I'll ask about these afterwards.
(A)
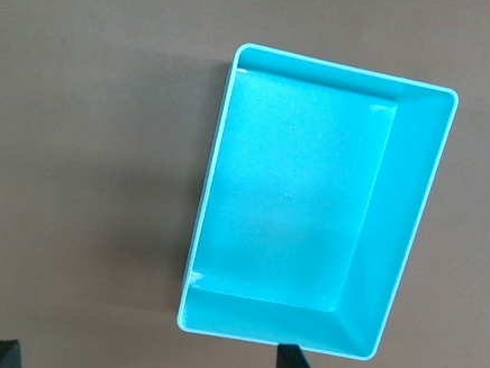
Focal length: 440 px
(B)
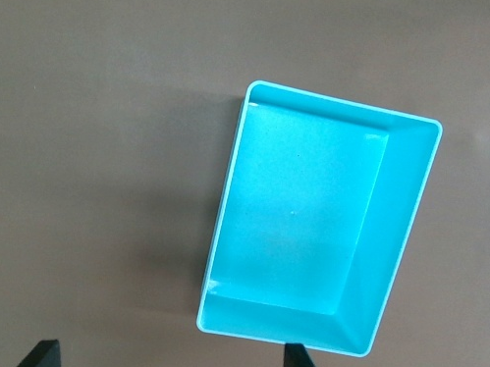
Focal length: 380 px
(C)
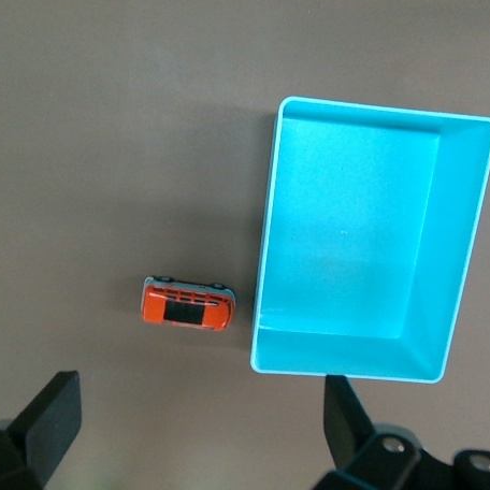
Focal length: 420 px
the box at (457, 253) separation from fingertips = 42 cm
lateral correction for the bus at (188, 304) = left
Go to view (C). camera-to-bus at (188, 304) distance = 53 cm
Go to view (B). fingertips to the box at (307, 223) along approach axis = 41 cm
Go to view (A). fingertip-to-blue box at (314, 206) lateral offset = right: 19 cm
